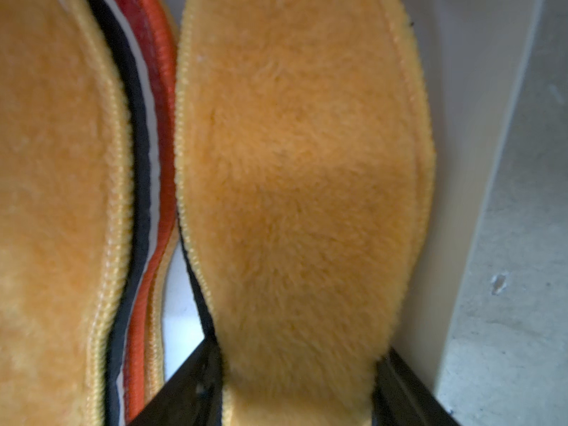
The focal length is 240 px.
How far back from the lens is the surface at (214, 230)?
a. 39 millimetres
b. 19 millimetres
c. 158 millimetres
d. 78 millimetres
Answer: d
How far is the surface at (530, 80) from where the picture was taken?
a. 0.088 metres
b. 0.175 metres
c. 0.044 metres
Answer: a
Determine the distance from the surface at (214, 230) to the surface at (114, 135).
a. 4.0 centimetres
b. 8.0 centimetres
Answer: a
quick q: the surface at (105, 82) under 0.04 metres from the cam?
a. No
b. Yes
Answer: a
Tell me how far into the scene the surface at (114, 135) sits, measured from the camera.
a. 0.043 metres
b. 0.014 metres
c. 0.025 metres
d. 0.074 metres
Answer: d
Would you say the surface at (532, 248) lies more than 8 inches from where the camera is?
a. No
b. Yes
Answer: a
